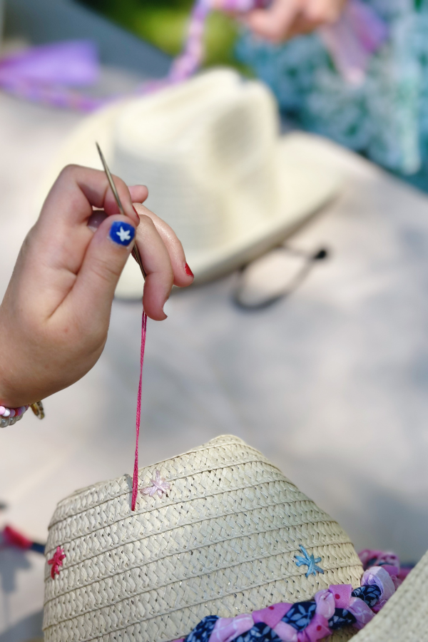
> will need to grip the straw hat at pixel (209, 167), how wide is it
0.263 m
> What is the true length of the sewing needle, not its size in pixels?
0.067 m
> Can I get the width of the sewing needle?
0.002 m
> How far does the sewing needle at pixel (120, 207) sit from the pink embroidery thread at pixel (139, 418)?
0.114 m
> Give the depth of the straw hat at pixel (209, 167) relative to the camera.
0.862 m
